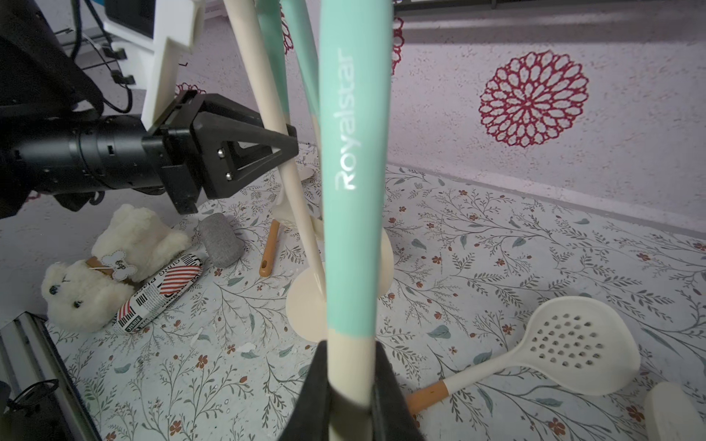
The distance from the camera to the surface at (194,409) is 35.5 centimetres.
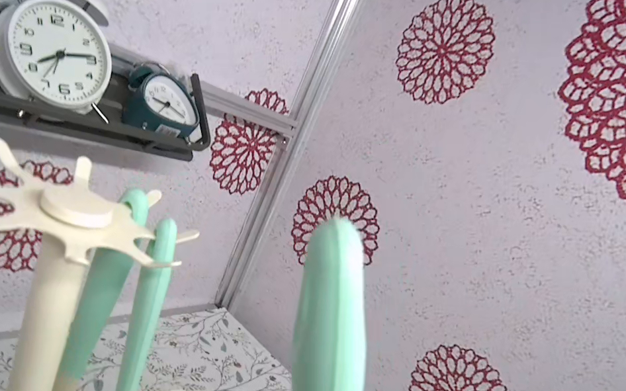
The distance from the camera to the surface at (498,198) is 74.1 centimetres.
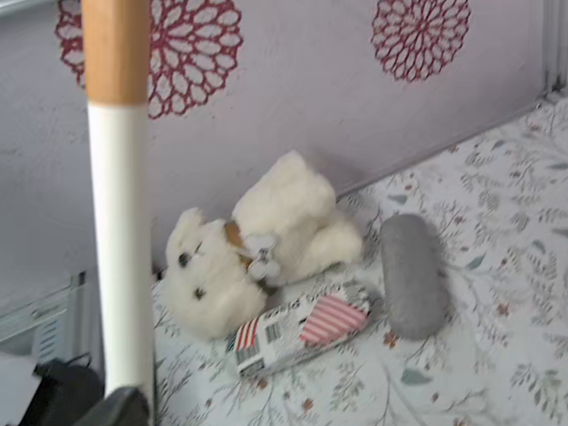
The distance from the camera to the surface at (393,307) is 56.9 centimetres.
